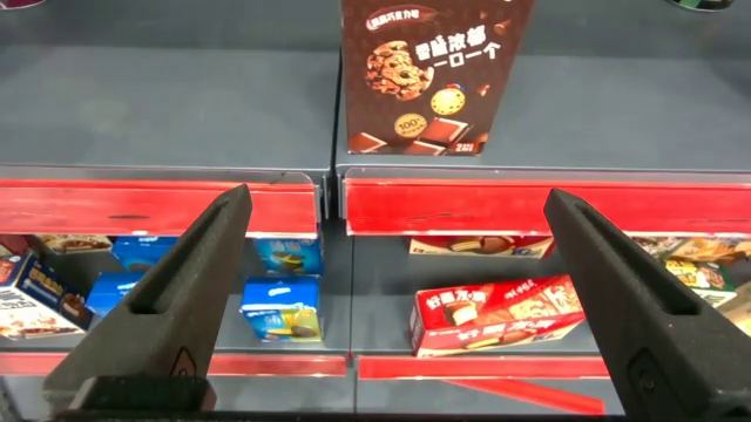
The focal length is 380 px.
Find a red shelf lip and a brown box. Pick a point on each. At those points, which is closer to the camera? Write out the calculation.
Red shelf lip: at (32, 363), depth ≈ 56.7 cm
Brown box: at (428, 47), depth ≈ 19.7 cm
Comparison: 19.7 < 56.7
Closer: brown box
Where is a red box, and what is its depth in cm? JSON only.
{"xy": [467, 318], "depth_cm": 49.8}
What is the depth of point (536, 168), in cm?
25.5
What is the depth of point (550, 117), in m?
0.284
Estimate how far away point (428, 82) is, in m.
0.213
